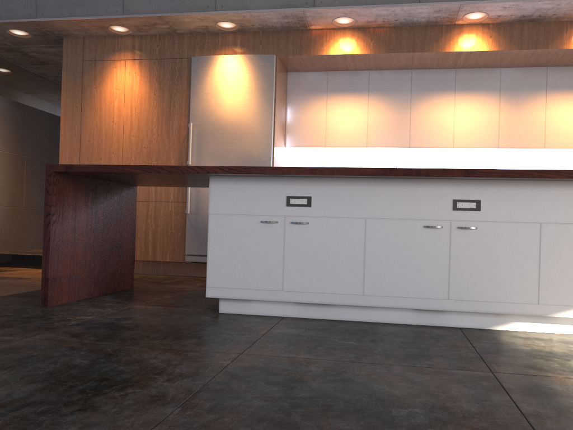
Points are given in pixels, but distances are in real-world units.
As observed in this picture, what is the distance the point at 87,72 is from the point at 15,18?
33.6 inches

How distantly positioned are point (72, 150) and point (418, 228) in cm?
444

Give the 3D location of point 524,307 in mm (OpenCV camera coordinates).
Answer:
(1291, 487, 2954)

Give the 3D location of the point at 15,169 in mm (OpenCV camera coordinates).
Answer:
(-3887, -751, 6590)

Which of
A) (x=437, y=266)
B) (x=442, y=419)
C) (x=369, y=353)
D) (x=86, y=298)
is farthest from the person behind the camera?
(x=86, y=298)

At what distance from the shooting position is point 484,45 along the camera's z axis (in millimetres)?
5032

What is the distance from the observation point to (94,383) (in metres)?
1.79

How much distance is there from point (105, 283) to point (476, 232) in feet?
9.40

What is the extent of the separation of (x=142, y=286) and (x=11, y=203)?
3219 mm

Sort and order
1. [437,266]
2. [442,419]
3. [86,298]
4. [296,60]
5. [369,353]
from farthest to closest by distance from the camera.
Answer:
1. [296,60]
2. [86,298]
3. [437,266]
4. [369,353]
5. [442,419]

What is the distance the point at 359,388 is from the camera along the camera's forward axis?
6.02 ft

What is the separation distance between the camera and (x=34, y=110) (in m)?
6.92

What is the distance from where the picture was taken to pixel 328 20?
5.09 m

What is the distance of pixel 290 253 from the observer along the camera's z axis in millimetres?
3182

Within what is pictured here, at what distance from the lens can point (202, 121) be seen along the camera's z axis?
17.9 ft

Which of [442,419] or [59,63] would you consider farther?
[59,63]

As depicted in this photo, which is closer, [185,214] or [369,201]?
[369,201]

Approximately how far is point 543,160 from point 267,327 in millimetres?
4255

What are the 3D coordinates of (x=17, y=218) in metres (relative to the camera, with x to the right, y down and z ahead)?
(-3.90, -0.10, 6.66)

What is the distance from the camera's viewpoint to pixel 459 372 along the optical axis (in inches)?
81.9

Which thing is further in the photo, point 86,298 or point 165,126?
point 165,126

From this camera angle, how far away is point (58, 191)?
11.1ft

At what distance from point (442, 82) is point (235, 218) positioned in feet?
11.4
